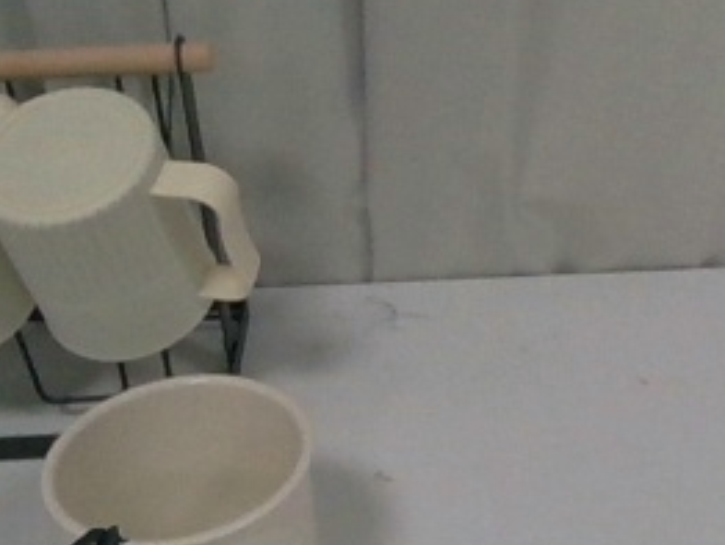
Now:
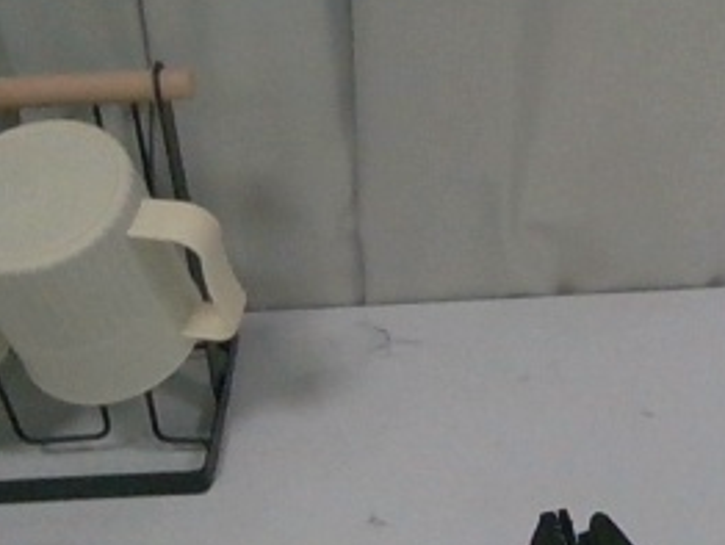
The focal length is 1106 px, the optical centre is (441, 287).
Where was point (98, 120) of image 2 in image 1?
[121, 90]
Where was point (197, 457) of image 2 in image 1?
hidden
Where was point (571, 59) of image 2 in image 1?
[571, 41]
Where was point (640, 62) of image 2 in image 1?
[637, 45]
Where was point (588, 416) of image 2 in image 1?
[585, 383]
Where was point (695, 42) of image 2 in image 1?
[690, 26]
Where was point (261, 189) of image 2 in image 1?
[274, 165]
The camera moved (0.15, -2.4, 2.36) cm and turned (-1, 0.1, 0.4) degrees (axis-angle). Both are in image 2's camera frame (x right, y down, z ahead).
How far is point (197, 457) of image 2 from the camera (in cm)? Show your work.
In image 1: hidden, so can't triangulate
Depth ~ 51.8 cm
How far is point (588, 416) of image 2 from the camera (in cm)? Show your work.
In image 1: (585, 383)
Lens distortion: small
Corrected for the turn = (585, 383) rotated by (1, -0.1, -0.4) degrees = (583, 363)
Parallax in y = 363 - 416 = -53 px
Pixels from centre = 363 - 287 = 76 px
Depth = (focal length * move down - pixels from centre * move ahead) / parallax = (1106 * (-2.4) - 76 * 2.36) / (-53) = (-2654.4 - 179.36) / (-53) = -2833.76 / (-53) = 53.5 cm
